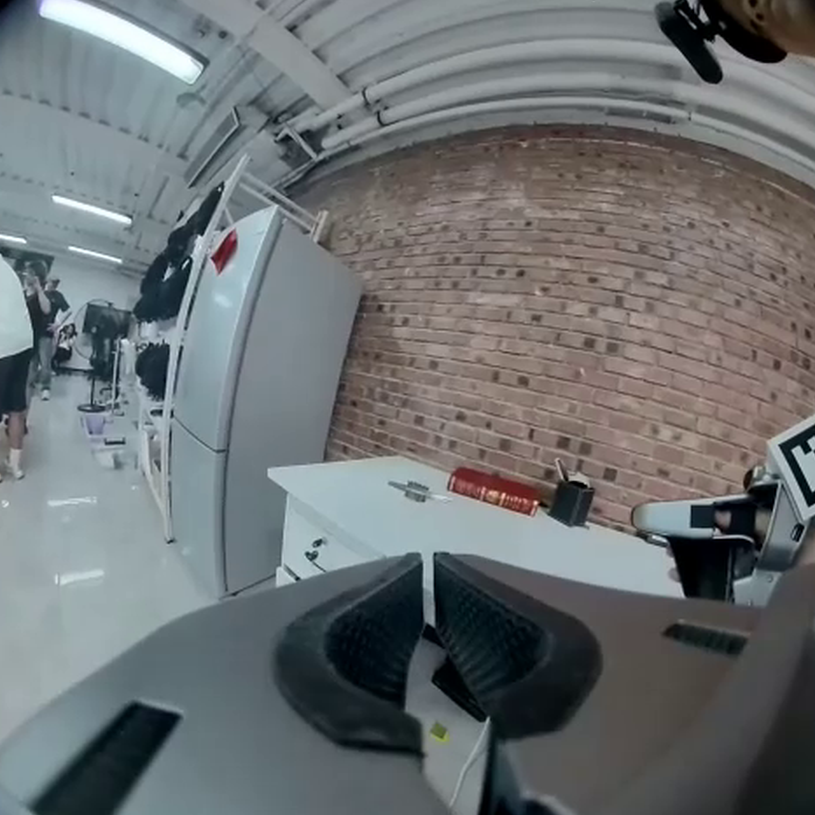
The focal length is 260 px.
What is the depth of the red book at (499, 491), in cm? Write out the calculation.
Physical size ~ 26.4 cm
Edge pixels: (450, 476), (537, 503)
Size in pixels = sqrt((537 - 450)**2 + (503 - 476)**2) = 91 px
Depth = focal length * physical size / size in pixels = 260 * 26.4 / 91 = 75.4 cm
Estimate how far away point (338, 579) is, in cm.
8.1
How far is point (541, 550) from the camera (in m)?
0.518
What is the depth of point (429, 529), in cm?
52.0
